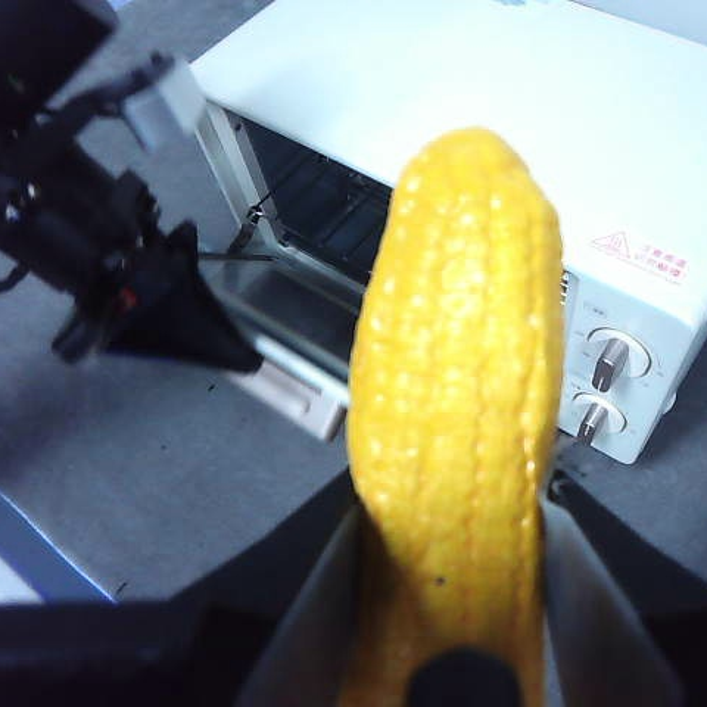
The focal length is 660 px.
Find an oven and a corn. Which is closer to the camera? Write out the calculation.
Oven: pixel (560, 118), depth ≈ 40.2 cm
Corn: pixel (457, 382), depth ≈ 10.3 cm
Depths: 10.3 < 40.2
Closer to the camera: corn
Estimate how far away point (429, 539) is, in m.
0.104
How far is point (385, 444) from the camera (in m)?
0.105
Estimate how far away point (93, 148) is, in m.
0.704
